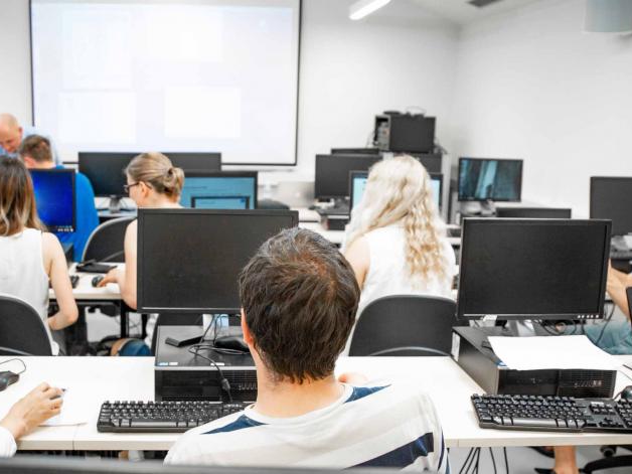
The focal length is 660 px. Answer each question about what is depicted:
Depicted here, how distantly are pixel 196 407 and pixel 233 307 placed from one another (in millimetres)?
436

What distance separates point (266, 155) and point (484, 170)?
2606 millimetres

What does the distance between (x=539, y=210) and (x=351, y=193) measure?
45.0 inches

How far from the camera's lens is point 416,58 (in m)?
7.53

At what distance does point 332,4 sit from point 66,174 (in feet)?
14.4

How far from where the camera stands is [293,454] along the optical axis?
95 centimetres

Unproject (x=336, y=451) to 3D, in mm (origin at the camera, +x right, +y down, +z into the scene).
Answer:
(28, 308, 957)

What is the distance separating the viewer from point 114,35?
6.71 m

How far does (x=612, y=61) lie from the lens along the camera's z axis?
4.91 m

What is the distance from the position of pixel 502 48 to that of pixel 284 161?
247cm

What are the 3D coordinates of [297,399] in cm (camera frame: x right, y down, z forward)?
(-3, 25, 103)

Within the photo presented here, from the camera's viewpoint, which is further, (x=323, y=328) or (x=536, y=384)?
(x=536, y=384)

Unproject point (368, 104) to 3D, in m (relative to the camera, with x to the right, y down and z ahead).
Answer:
(0.58, -1.49, 7.54)

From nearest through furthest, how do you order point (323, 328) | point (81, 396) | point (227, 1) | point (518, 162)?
point (323, 328), point (81, 396), point (518, 162), point (227, 1)

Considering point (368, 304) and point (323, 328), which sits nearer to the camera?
point (323, 328)

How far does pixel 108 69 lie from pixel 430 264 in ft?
17.7

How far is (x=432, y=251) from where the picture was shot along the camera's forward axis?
2.43m

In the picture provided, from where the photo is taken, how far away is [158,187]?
2.82 meters

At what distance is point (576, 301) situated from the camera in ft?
7.18

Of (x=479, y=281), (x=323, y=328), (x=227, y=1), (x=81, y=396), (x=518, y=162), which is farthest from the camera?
(x=227, y=1)

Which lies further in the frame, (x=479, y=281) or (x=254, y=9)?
(x=254, y=9)

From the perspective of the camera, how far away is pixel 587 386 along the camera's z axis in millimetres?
1895

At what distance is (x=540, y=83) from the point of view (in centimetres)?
584
